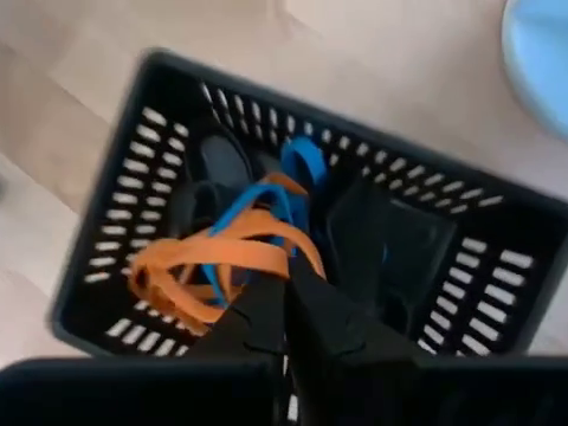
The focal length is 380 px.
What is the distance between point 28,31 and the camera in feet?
0.608

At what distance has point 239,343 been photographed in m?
0.061

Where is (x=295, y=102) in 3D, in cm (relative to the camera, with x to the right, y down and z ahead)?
(0.4, -3.7, 13.1)

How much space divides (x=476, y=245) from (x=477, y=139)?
0.161 feet

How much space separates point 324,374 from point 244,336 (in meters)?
0.017

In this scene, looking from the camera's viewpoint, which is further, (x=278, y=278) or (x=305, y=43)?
(x=305, y=43)

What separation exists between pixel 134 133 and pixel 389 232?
11.8 cm

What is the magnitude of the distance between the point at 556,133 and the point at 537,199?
0.066 metres

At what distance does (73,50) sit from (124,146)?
0.090 meters

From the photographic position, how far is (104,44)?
18.4 cm

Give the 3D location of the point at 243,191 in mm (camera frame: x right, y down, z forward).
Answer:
(-18, -10, 170)

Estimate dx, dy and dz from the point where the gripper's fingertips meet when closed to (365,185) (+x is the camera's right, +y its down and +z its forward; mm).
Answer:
(32, -30, 52)

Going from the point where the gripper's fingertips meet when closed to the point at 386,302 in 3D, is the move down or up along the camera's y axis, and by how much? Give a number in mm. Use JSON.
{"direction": "down", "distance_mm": 20}

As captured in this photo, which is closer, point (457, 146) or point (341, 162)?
point (341, 162)

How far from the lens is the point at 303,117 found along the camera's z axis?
0.133 m

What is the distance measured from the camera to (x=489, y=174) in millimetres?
129

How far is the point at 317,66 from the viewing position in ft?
0.592

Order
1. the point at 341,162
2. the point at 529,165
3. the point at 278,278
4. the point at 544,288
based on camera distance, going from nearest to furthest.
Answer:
the point at 278,278 → the point at 544,288 → the point at 341,162 → the point at 529,165

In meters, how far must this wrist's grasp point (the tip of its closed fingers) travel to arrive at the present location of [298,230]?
0.042

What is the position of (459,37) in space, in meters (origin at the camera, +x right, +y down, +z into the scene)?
(0.078, -0.078, 0.177)

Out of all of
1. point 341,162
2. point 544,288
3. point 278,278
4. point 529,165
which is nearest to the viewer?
point 278,278

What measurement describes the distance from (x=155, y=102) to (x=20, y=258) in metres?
0.123

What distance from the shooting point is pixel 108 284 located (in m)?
0.155

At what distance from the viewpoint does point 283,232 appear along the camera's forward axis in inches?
5.34

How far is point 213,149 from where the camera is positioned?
18.2cm

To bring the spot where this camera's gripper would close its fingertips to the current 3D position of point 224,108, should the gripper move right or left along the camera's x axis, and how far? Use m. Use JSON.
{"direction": "left", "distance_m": 0.025}

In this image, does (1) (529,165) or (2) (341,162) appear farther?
(1) (529,165)
